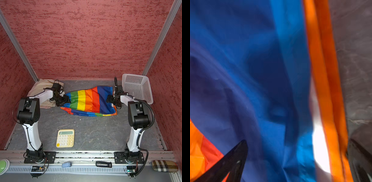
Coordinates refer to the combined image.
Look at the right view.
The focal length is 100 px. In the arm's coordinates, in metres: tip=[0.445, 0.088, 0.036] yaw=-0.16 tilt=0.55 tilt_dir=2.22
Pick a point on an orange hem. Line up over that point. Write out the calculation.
Orange hem: at (325, 79)
Where the gripper would land: (301, 136)
Offset right in the picture ≈ 0.023 m
Offset up in the picture ≈ 0.058 m
Picture right, in the arm's axes = (cos(yaw), sin(yaw)) = (cos(-0.16), sin(-0.16)) = (0.987, -0.159)
Picture up, in the arm's axes = (-sin(yaw), cos(yaw)) = (0.159, 0.987)
Move = offset right × picture right + offset up × picture up = 0.023 × (0.987, -0.159) + 0.058 × (0.159, 0.987) = (0.032, 0.054) m
Target = tip + move = (0.445, 0.088) + (0.032, 0.054) = (0.477, 0.142) m
Length of the move = √(0.032² + 0.054²) = 0.063 m
Already lined up (within 0.02 m)? 0.063 ≥ 0.02, so no
